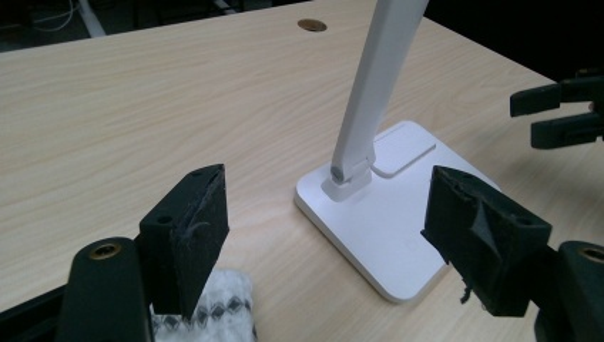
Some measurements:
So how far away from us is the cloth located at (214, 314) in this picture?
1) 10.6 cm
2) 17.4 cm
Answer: 2
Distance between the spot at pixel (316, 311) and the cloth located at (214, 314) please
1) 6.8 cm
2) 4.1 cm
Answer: 1
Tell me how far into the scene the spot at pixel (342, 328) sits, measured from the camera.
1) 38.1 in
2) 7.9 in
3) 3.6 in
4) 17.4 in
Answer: 2
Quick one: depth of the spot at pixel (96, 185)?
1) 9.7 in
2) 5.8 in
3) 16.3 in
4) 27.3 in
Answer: 1
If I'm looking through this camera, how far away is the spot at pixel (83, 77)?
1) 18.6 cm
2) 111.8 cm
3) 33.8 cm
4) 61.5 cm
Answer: 3
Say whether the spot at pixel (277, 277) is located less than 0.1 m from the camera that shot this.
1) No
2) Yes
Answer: 1
